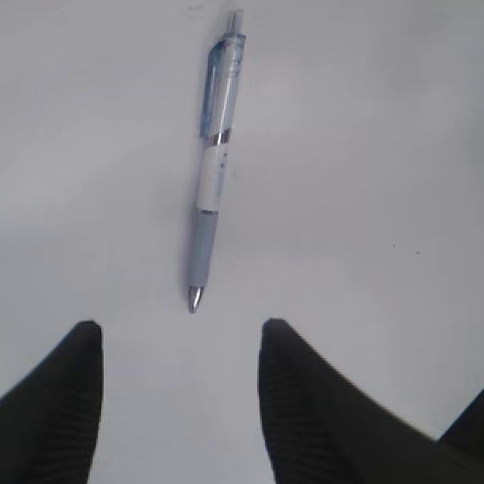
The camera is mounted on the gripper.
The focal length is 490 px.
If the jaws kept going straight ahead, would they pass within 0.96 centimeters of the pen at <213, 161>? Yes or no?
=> No
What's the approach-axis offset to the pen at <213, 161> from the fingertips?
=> 13.1 centimeters or so.
